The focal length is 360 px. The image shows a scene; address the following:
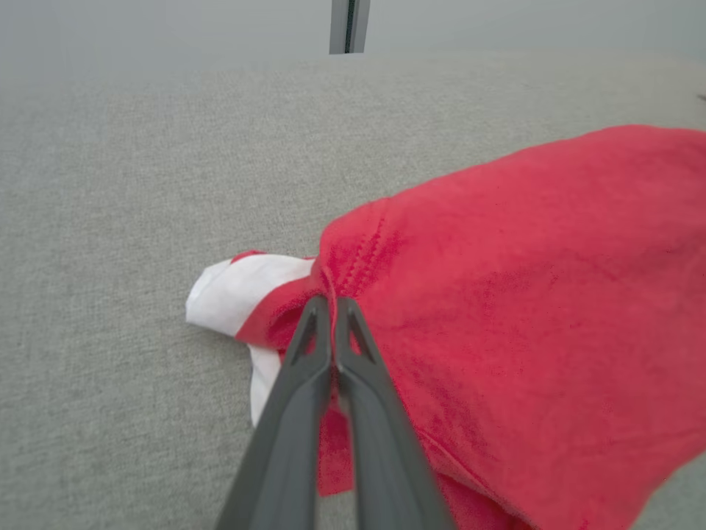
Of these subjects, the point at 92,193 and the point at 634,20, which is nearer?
the point at 92,193

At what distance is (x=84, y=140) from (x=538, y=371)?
0.287 m

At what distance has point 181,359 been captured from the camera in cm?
14.1

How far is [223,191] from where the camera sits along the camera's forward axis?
0.202m

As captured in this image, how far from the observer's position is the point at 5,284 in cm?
15.4

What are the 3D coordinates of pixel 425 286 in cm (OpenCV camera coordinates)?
(2.7, 0.8, 13.4)

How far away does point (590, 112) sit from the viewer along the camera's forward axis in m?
0.308

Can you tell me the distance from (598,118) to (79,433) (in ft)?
1.298

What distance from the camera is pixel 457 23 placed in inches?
26.66

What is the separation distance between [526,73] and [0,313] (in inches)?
17.20

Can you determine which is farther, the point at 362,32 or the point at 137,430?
the point at 362,32

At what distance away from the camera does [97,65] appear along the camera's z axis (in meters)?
0.558

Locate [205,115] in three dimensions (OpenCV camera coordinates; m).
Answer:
(-0.105, -0.105, 0.255)

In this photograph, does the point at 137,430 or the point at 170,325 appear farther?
the point at 170,325

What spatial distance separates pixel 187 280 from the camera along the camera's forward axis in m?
0.163

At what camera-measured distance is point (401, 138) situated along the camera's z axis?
251mm

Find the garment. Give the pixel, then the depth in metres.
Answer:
(571, 309), 0.145 metres

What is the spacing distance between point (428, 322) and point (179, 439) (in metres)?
0.100
